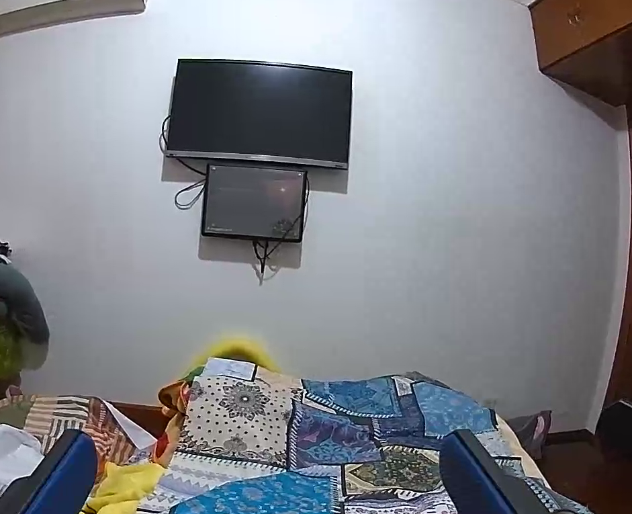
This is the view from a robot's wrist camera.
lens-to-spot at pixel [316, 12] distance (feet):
5
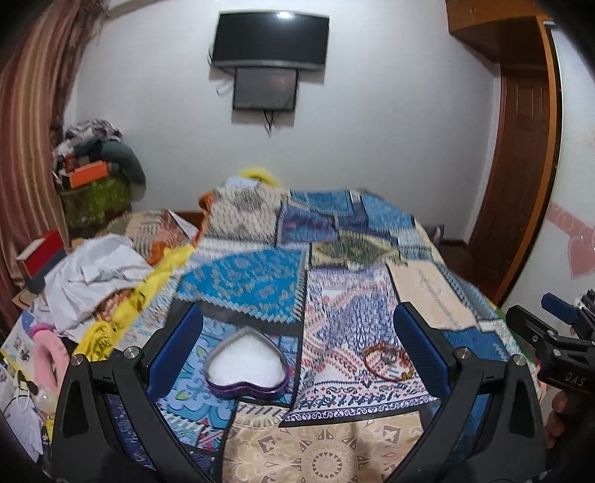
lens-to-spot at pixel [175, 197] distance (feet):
5
